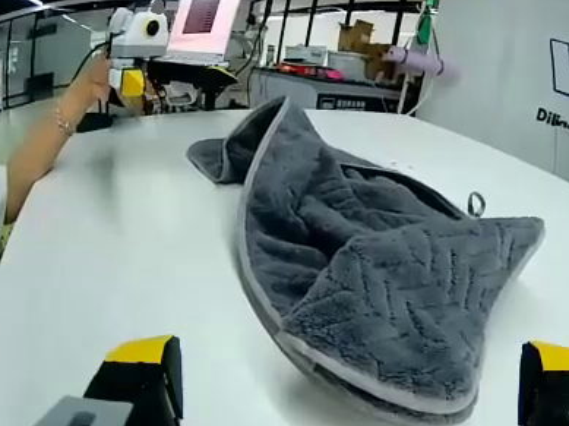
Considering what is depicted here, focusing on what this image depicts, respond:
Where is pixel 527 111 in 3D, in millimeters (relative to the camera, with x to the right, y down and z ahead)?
(1911, -817, 1811)

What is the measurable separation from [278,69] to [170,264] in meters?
2.66

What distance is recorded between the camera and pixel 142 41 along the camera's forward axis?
337 millimetres

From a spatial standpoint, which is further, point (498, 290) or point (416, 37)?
point (416, 37)

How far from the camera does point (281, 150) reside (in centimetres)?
29.6

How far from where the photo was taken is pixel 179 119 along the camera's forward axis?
2.293ft

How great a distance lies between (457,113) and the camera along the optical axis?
232.9 centimetres

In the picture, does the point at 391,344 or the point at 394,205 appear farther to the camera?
the point at 394,205

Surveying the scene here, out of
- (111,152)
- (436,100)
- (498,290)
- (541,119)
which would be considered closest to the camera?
(498,290)

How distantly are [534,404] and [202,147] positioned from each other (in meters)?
0.50

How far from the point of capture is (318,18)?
14.522 feet

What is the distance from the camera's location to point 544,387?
5.4 centimetres

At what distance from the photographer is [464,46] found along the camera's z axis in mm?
2080

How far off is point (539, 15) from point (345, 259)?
2813mm

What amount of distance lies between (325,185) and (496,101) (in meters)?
2.54

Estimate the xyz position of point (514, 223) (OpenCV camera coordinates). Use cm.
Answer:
(17.2, 1.0, 18.7)

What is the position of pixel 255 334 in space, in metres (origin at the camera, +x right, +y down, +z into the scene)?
(-0.022, 0.079, 0.193)

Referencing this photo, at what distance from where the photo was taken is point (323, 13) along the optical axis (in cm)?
429.1

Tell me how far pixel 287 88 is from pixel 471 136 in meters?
1.67

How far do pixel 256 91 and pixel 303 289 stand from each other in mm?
2969

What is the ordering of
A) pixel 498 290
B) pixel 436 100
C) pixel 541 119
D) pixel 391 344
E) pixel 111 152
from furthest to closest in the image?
pixel 436 100, pixel 541 119, pixel 111 152, pixel 498 290, pixel 391 344

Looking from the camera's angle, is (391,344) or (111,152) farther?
(111,152)

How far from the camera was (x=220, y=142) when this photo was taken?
0.51 m
